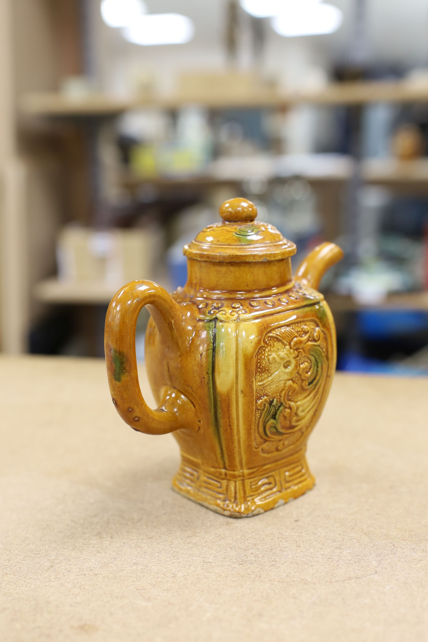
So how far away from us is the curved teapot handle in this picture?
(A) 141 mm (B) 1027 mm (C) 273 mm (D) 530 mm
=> D
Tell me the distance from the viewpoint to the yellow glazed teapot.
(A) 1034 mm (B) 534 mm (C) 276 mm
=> B
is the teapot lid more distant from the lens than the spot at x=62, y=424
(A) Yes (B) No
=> B
